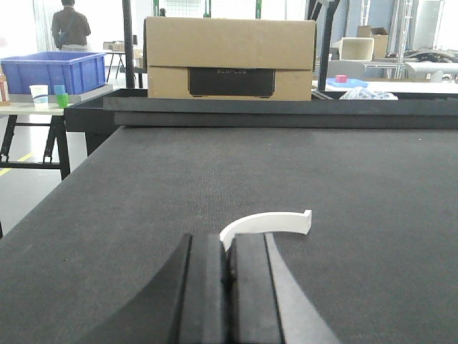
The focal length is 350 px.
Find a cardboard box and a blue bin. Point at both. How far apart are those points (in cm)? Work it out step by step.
Cardboard box: pixel (210, 59), depth: about 94.3 cm
Blue bin: pixel (80, 71), depth: about 151.9 cm
Gap in the image plane: about 58.3 cm
Depth gap = 151.9 - 94.3 = 57.6 cm
Distance = sqrt(gap in the image plane^2 + depth gap^2) = sqrt(58.3^2 + 57.6^2) = 82.0 cm
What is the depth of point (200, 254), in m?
0.096
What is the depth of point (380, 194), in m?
0.567
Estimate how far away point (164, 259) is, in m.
0.394
